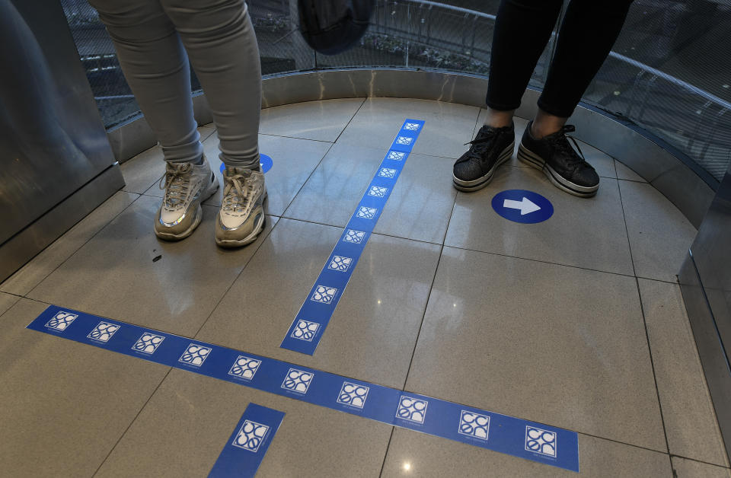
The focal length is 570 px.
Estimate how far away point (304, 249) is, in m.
1.33
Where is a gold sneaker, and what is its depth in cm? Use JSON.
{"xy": [183, 199], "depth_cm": 136.9}
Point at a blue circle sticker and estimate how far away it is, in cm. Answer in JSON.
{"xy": [522, 206], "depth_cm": 144.5}
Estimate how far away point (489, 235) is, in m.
1.36
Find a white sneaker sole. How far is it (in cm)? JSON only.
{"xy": [553, 174], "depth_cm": 151.2}
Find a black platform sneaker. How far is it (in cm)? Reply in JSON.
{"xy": [560, 161], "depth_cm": 149.4}
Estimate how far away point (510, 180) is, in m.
1.55
